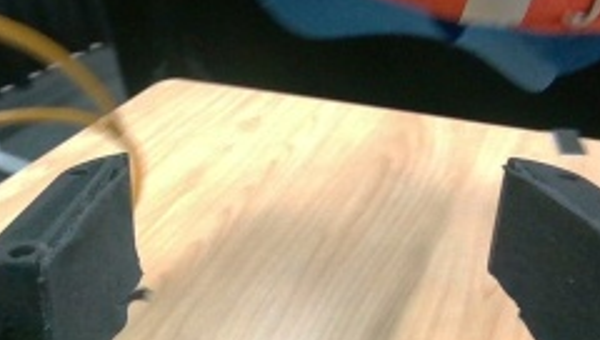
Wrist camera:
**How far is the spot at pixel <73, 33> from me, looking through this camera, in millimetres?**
2504 millimetres

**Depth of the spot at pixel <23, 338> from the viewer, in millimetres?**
66 millimetres

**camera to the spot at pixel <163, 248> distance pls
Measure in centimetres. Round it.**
44 centimetres

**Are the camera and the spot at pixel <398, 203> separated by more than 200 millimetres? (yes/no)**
yes

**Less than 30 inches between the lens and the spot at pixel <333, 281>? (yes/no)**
yes

